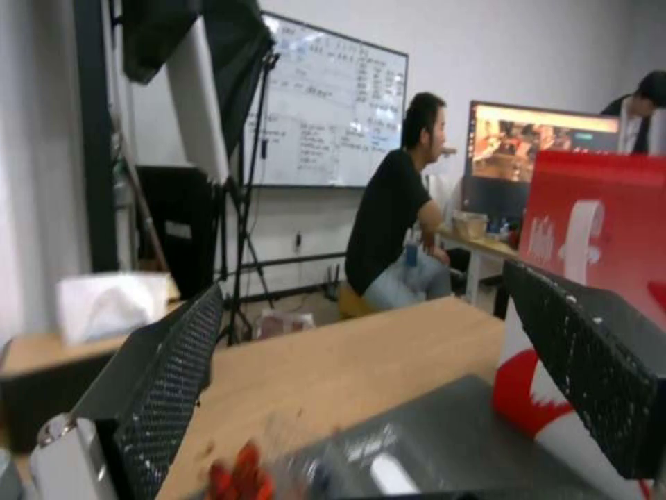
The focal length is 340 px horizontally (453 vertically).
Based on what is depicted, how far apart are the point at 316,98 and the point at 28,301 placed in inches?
88.89

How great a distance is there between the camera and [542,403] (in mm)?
441

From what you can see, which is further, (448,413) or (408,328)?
(408,328)

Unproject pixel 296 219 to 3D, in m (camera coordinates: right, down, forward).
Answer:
(-0.296, -0.215, 2.853)

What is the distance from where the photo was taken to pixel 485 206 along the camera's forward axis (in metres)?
1.484

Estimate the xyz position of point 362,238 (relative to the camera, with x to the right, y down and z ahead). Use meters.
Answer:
(0.170, -0.063, 1.869)

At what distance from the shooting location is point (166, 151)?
7.260 ft

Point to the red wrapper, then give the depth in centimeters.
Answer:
(240, 476), 35.2 centimeters

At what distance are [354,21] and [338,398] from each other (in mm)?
2698

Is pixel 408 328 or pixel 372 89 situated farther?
pixel 372 89

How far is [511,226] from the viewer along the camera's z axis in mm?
1507

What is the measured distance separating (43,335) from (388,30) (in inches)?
117.90

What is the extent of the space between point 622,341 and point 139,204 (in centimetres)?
238.1

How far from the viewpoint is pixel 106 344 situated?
419mm

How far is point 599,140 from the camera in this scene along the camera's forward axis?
1.400 meters

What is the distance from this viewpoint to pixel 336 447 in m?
0.420

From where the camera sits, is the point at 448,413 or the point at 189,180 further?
the point at 189,180

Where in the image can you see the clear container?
(361, 459)

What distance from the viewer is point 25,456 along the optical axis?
0.371m
